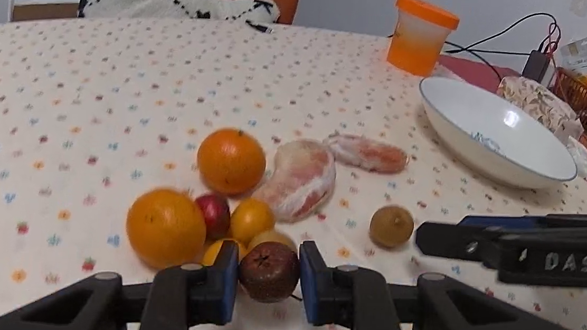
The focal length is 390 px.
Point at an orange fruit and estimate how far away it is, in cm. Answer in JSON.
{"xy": [164, 225], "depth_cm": 17.1}
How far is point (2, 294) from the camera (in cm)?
14.4
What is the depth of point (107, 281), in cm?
9.3
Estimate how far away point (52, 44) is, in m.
0.38
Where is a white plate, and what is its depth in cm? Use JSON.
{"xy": [487, 132], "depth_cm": 42.3}
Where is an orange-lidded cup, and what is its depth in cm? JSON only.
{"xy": [423, 27], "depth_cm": 51.7}
